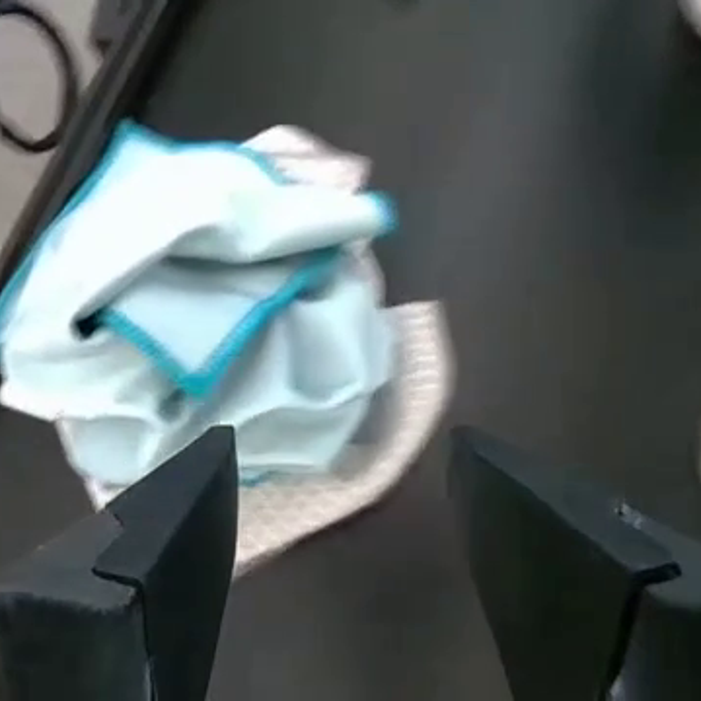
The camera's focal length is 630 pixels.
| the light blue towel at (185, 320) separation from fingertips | 106 millimetres |
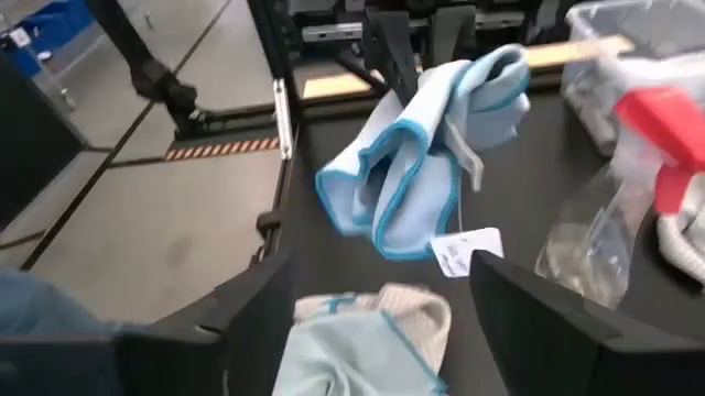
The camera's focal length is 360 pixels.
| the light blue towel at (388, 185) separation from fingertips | 96 millimetres |
